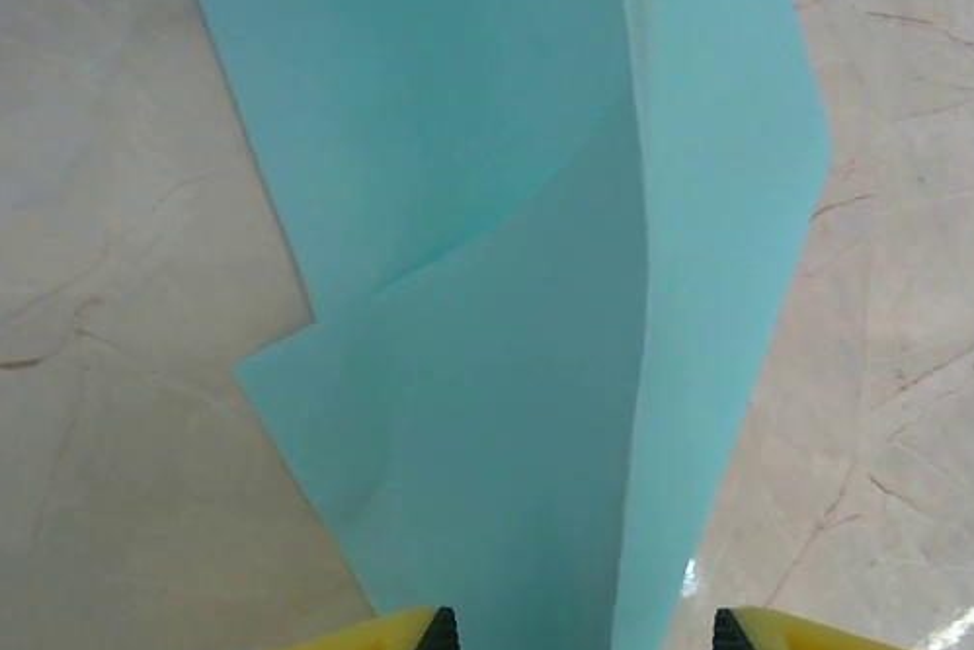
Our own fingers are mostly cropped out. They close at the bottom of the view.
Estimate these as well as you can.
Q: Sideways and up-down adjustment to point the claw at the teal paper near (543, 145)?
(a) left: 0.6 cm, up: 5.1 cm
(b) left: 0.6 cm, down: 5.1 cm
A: (a) left: 0.6 cm, up: 5.1 cm
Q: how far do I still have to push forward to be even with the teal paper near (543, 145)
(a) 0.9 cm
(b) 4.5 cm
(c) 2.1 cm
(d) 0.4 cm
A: (b) 4.5 cm
